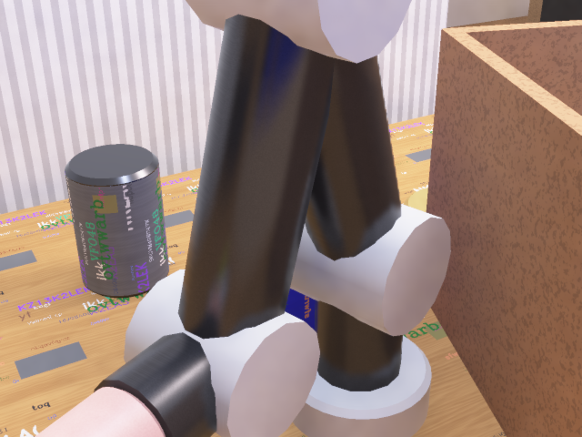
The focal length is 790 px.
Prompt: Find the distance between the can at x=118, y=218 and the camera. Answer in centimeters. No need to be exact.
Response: Roughly 61 centimetres

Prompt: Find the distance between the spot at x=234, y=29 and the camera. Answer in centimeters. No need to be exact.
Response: Roughly 35 centimetres

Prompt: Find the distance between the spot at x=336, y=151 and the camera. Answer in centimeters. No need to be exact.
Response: Roughly 39 centimetres

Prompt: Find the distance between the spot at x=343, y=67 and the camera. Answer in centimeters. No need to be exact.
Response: Roughly 36 centimetres

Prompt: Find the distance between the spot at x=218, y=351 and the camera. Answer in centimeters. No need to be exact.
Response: Roughly 40 centimetres

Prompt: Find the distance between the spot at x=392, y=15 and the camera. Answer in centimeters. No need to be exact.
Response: Roughly 35 centimetres

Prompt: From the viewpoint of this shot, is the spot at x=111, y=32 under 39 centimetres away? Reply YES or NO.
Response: NO

